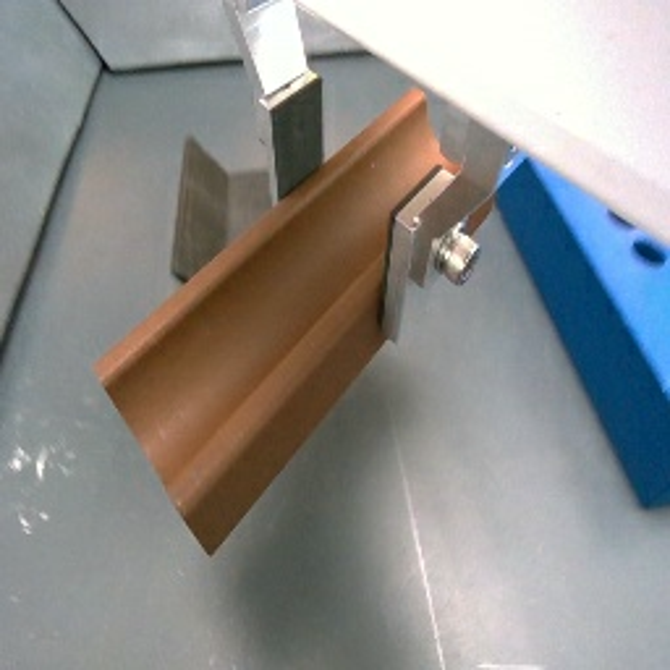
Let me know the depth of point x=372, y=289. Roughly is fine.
5 inches.
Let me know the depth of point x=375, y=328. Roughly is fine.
6 inches.
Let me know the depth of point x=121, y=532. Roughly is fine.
9 inches.
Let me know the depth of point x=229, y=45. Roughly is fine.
18 inches.
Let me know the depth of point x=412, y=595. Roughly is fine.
8 inches.
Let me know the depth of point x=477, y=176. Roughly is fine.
4 inches.
